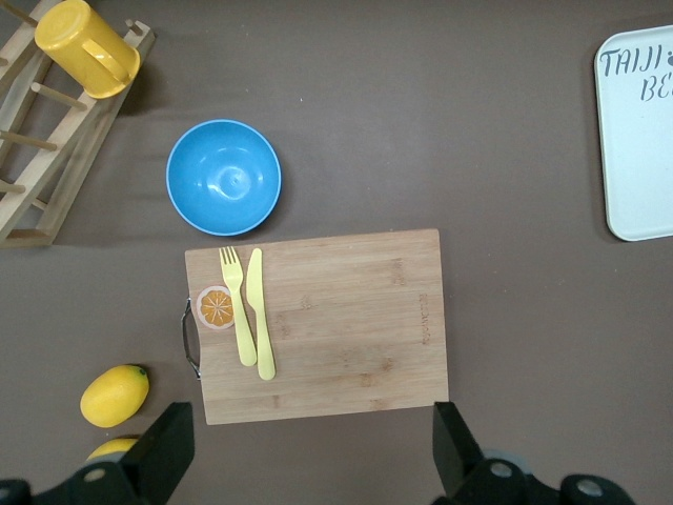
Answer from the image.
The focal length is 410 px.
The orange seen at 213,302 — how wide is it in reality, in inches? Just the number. 1.8
